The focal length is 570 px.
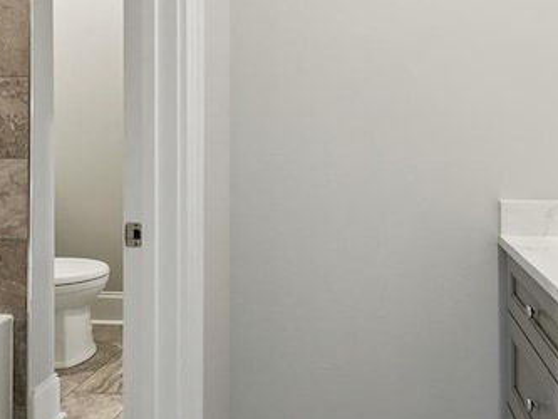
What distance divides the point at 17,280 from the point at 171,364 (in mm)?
1104

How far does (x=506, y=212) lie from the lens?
1.66m

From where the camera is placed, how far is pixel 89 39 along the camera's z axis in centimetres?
332

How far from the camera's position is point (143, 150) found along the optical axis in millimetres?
1283

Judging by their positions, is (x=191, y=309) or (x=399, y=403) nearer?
(x=191, y=309)

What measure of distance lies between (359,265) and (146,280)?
70 centimetres

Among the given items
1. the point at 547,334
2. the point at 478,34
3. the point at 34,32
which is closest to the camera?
the point at 547,334

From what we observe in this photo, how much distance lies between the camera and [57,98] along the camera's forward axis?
3380 mm

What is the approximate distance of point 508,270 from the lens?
1620mm

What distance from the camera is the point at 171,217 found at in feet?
4.30

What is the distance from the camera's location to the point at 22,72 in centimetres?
211

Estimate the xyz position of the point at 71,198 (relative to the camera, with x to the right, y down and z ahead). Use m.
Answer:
(-1.18, -0.07, 3.43)

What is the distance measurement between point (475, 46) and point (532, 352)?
0.88 m

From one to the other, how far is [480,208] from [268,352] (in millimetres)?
785

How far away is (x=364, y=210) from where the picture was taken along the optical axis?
1748 mm

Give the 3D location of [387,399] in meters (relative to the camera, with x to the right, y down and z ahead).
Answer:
(0.34, 0.57, 1.78)

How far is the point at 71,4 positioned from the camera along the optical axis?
10.9ft

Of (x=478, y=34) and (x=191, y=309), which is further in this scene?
(x=478, y=34)

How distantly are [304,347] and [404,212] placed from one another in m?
0.52

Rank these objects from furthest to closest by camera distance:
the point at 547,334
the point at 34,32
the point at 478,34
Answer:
the point at 34,32 → the point at 478,34 → the point at 547,334

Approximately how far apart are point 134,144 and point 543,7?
1.24 metres

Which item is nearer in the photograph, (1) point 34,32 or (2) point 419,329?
(2) point 419,329

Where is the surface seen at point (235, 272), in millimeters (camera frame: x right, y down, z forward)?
(-129, 190, 1823)
